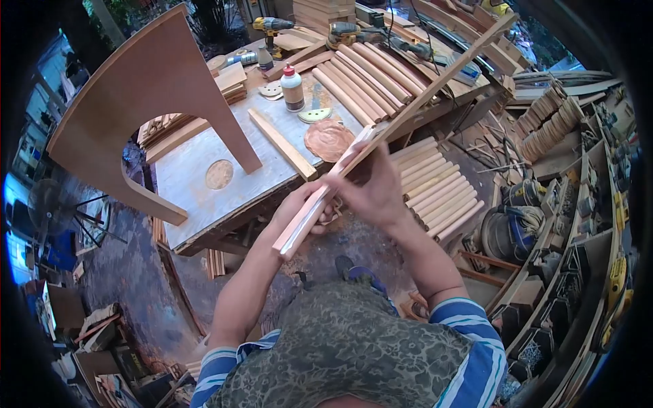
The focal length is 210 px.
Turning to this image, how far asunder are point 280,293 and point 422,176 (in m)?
1.171

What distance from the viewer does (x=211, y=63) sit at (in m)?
0.708

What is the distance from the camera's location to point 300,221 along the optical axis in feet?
1.064

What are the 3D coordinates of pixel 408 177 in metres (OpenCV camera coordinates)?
(0.383, -0.106, 0.931)

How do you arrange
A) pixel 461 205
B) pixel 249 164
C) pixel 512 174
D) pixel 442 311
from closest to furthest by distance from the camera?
pixel 442 311, pixel 249 164, pixel 461 205, pixel 512 174

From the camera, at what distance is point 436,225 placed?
0.884 meters

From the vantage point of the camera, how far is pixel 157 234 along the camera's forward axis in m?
1.000

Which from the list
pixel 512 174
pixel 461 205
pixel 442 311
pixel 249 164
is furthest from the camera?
pixel 512 174

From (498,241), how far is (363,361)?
1.477 meters

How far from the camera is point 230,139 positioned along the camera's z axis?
1.511 ft

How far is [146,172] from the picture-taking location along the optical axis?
1.787 meters

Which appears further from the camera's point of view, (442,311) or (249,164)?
(249,164)

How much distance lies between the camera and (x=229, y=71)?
69.5 centimetres

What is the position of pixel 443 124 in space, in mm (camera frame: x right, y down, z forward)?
(910, -592, 1379)

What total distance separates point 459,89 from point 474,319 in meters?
1.054

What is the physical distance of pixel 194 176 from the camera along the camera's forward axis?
0.646 metres

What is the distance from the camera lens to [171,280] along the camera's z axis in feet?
4.543

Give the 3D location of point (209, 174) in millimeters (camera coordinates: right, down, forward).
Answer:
(-409, -89, 647)

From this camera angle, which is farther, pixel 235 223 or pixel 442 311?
pixel 235 223

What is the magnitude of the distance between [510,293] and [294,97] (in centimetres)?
124.8

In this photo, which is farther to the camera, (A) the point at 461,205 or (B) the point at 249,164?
(A) the point at 461,205

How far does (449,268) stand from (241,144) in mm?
552

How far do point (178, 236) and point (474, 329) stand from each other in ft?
2.592
